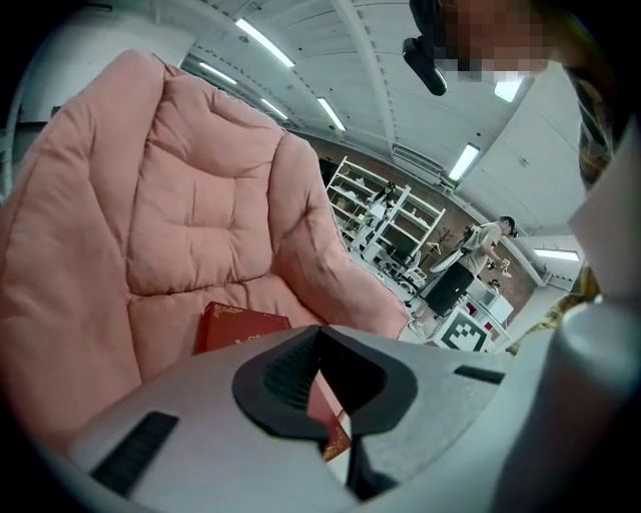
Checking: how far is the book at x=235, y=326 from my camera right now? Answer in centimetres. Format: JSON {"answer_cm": 22.7}
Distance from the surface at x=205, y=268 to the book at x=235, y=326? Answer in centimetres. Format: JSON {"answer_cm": 15.5}
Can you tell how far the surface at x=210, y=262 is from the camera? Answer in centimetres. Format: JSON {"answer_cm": 29.9}
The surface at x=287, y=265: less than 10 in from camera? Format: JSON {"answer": false}
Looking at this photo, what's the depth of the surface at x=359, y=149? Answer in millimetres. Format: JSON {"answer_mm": 3994}
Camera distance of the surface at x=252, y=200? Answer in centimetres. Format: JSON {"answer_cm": 38.9}
